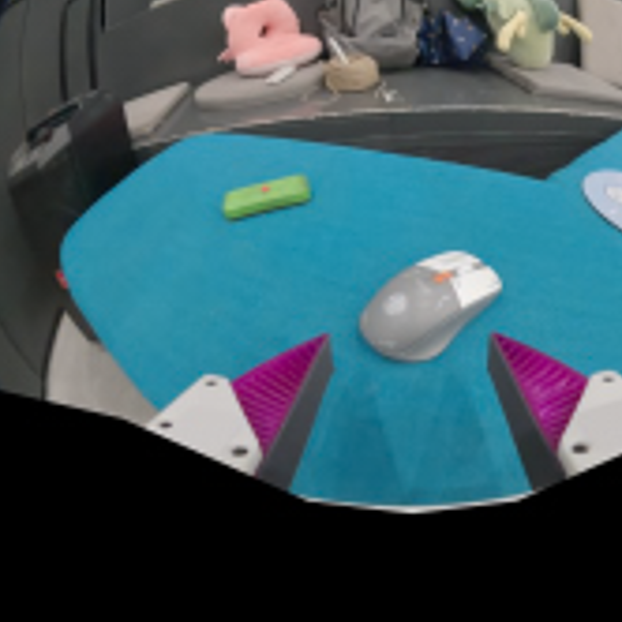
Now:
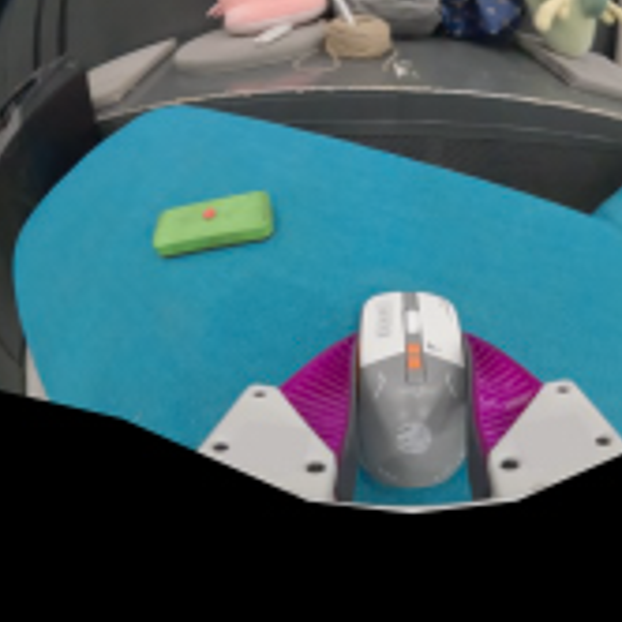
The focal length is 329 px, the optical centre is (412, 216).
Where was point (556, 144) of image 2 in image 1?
[523, 143]
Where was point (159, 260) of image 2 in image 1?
[227, 222]
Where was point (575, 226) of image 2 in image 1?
[523, 184]
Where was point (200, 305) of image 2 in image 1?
[263, 242]
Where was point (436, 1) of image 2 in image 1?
[413, 36]
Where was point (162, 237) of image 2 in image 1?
[231, 205]
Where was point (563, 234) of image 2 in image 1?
[514, 188]
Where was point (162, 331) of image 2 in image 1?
[234, 260]
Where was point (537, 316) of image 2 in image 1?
[492, 232]
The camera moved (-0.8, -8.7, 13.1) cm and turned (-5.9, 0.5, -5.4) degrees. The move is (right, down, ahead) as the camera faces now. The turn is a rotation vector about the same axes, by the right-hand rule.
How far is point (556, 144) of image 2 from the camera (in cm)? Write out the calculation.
Same point in image 1: (523, 143)
Lens distortion: too large to triangulate
Estimated depth ≈ 64.3 cm
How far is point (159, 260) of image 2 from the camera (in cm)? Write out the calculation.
Same point in image 1: (227, 222)
Lens distortion: too large to triangulate
Estimated depth ≈ 21.6 cm
